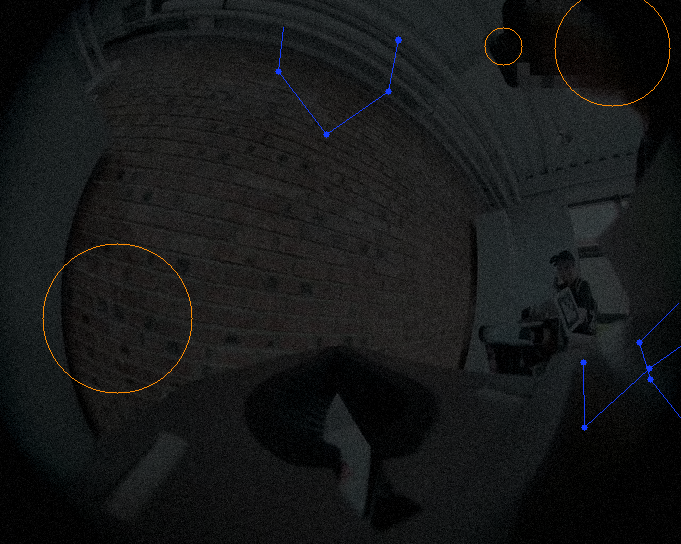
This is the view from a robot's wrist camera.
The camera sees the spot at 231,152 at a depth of three hundred eighty-seven millimetres.
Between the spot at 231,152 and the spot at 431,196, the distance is one thousand forty-nine millimetres.
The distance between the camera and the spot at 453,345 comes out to nine hundred sixty-nine millimetres.
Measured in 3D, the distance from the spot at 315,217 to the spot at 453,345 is one thousand two hundred seventy-six millimetres.
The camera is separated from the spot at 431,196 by eight hundred seventy-one millimetres.
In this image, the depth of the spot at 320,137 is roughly five hundred thirty-four millimetres.
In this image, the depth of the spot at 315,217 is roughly five hundred fourteen millimetres.
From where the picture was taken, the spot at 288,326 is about four hundred sixty-two millimetres away.
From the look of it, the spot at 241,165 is four hundred four millimetres from the camera.
